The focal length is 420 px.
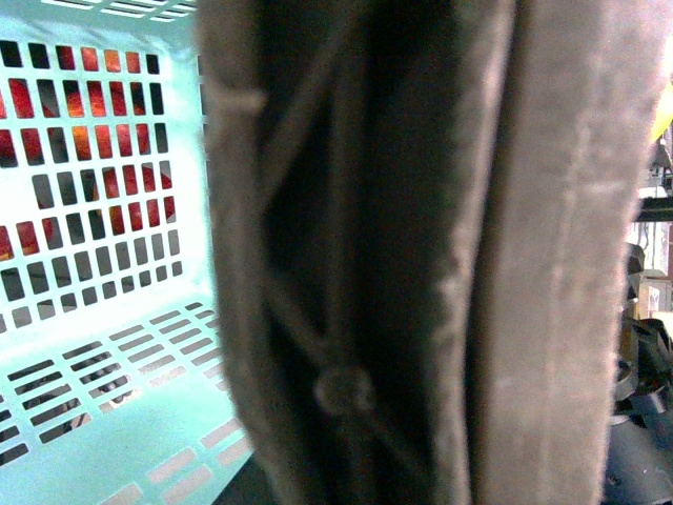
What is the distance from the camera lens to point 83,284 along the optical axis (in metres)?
0.290

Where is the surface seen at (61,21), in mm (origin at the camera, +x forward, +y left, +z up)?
(231, 153, 132)

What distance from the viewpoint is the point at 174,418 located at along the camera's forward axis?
24.7cm

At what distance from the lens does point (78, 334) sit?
0.970ft

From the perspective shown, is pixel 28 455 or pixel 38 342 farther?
pixel 38 342

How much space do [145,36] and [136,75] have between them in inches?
1.05

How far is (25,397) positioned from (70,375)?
0.025 m

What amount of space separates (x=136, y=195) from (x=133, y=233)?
2.8cm

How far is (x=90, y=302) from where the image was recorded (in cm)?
30.3

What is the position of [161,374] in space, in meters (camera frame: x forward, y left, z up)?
(0.275, 0.115, -0.076)

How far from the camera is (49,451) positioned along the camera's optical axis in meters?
0.223

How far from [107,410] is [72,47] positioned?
0.223 meters

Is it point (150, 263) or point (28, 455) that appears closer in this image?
point (28, 455)

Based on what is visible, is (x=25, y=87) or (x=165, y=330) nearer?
(x=25, y=87)

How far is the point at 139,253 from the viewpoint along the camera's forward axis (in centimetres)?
31.6

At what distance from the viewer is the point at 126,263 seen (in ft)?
1.019

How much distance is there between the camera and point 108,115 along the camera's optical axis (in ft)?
0.901

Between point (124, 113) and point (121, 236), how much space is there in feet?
0.277

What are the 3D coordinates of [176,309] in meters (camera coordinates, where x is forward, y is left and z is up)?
(0.334, 0.128, -0.041)

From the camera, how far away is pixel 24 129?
24.8cm

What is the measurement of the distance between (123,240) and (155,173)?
0.054 metres
